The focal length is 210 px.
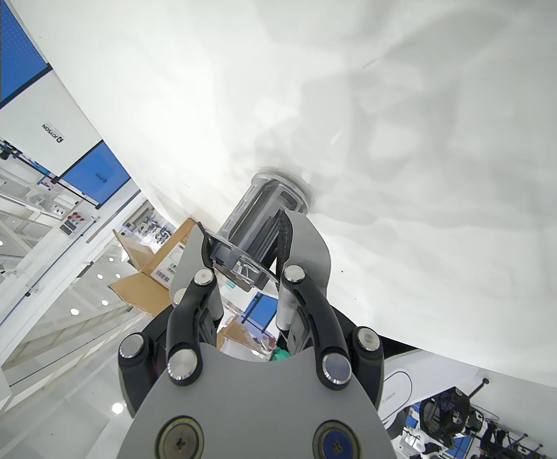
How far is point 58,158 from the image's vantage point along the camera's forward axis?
2840 mm

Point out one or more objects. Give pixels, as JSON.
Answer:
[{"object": "clear plastic cylinder", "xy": [265, 205]}]

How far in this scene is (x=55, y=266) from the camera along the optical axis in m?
3.84

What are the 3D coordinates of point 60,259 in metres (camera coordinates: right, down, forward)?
(-4.083, 0.692, 3.901)

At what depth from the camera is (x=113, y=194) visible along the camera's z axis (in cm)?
434.2

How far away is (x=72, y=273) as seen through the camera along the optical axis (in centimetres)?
396.1

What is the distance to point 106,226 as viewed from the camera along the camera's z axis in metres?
4.33

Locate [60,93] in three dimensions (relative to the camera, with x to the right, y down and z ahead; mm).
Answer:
(-2531, -1592, 2321)

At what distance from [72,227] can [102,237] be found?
53.5 centimetres

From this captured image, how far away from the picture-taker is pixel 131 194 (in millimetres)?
4541

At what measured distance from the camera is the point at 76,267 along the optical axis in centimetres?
397.0

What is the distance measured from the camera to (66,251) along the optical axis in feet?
13.03
